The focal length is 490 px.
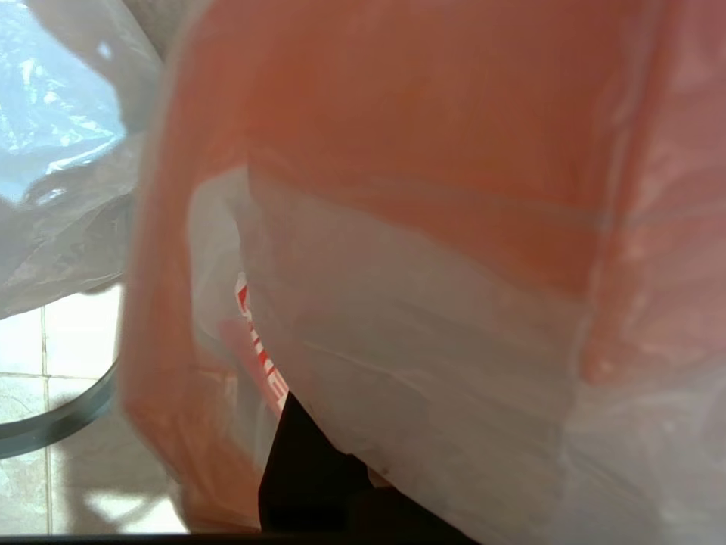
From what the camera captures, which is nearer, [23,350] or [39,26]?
[39,26]

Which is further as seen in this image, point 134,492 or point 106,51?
point 134,492

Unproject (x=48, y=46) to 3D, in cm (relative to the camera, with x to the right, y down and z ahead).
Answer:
(-13.0, -9.3, 19.8)

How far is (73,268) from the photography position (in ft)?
0.814

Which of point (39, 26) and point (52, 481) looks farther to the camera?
point (52, 481)

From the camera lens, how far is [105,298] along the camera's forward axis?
1.070 ft

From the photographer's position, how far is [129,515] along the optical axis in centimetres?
39.2

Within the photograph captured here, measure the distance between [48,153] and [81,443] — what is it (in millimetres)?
245

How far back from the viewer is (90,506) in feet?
1.246

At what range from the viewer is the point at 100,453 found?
36.4cm

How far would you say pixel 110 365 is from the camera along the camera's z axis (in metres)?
0.343

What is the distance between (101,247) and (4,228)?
4.3 centimetres

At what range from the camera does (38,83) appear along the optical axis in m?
0.199

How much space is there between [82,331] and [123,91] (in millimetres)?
187

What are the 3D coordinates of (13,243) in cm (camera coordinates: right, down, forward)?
(-16.3, -1.4, 22.3)

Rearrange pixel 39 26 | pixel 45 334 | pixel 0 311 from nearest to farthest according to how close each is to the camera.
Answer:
pixel 39 26, pixel 0 311, pixel 45 334

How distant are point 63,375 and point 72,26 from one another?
0.238 meters

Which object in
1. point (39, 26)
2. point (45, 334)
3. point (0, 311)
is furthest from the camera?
point (45, 334)

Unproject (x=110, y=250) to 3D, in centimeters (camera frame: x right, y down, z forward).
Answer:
(-13.4, -1.1, 25.5)

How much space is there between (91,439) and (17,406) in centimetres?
5.5

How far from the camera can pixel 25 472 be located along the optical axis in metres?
0.356

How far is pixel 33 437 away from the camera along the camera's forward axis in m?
0.339

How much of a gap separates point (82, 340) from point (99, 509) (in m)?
0.152
